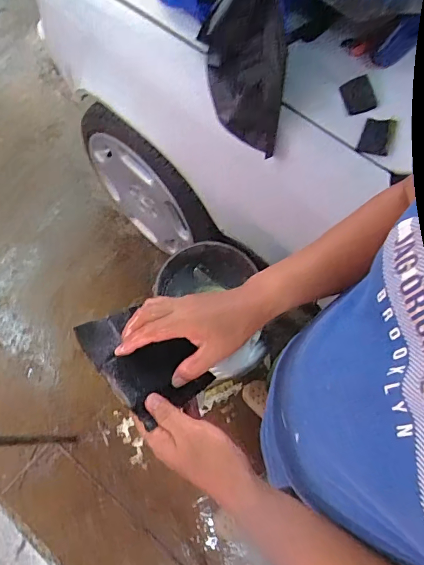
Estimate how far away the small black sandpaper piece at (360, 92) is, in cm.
84.9
